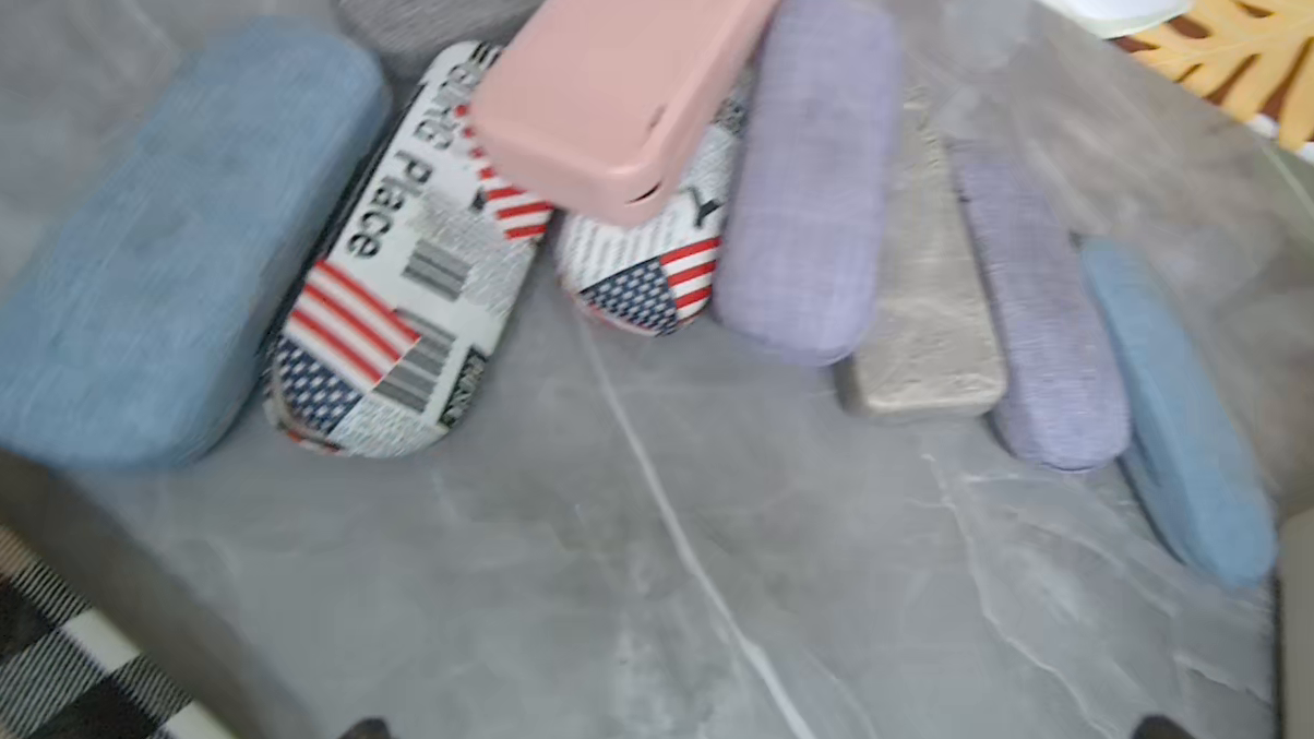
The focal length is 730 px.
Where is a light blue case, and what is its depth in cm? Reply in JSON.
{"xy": [120, 353], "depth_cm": 20.0}
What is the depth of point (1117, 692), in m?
0.296
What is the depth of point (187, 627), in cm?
20.6
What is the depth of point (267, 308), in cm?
22.3
